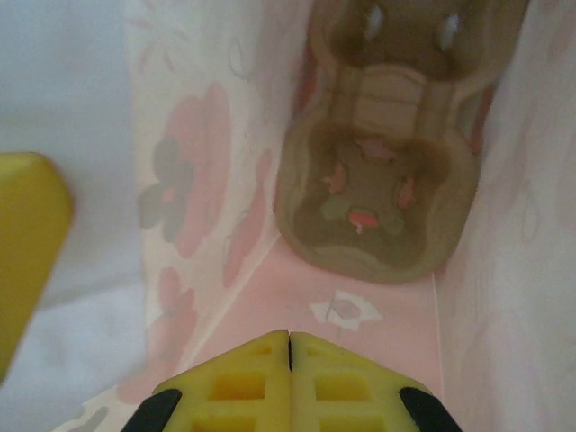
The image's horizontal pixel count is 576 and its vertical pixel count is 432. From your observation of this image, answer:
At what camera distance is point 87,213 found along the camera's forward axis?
0.082 m

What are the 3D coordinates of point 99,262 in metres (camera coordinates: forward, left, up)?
(0.090, 0.047, -0.012)

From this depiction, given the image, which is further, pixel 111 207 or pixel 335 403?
pixel 111 207

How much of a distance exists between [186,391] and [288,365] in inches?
0.79

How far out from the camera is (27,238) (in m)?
0.063

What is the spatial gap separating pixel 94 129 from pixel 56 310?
45 mm

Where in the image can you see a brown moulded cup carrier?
[378,180]

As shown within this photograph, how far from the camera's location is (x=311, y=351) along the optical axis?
0.258 ft

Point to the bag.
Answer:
(198, 180)

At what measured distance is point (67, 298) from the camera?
8.6 cm

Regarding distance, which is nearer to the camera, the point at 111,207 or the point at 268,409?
the point at 268,409

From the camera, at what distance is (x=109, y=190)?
86mm

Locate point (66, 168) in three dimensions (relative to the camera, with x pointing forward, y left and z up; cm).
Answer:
(7.4, 4.6, 1.0)

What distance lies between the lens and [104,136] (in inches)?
3.13

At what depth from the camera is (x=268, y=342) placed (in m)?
0.082

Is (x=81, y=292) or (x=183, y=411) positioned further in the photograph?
(x=81, y=292)

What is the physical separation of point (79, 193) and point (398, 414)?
0.076m

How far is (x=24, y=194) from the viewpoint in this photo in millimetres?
62
